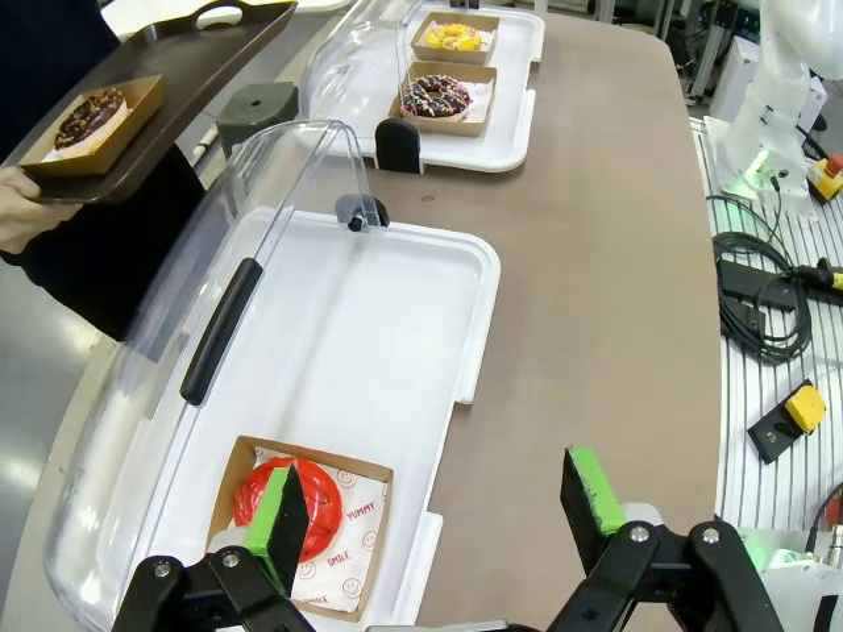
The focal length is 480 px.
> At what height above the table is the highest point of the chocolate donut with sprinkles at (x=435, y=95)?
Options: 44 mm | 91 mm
44 mm
